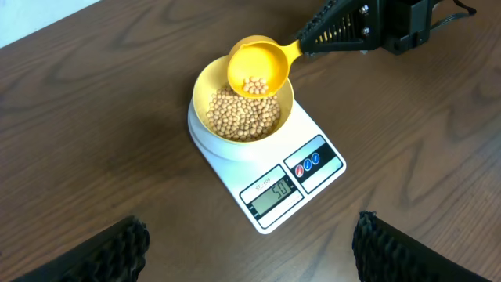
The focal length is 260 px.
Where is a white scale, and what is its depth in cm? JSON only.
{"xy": [275, 171], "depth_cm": 33.7}
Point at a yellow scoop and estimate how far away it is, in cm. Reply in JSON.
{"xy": [261, 59], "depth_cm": 26.9}
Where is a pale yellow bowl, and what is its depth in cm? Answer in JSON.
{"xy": [213, 77], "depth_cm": 32.5}
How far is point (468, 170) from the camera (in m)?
0.38
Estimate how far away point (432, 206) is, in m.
0.35
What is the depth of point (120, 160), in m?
0.35
